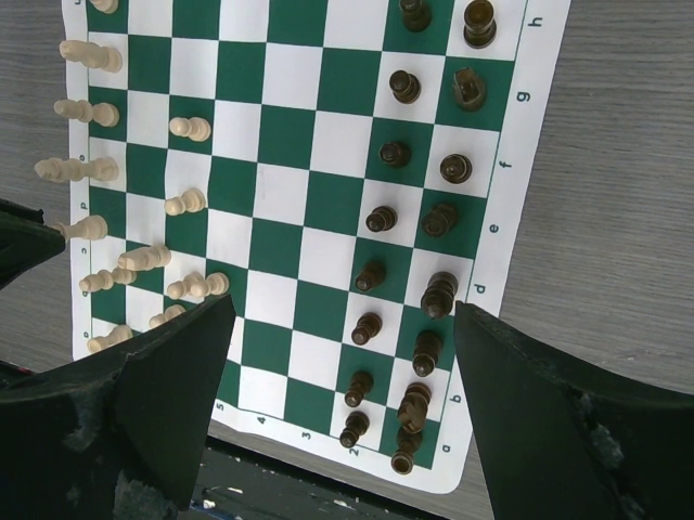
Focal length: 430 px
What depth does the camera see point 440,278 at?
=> Somewhere near 9.8 inches.
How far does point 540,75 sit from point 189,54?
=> 8.7 inches or so.
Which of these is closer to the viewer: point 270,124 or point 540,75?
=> Point 540,75 is closer.
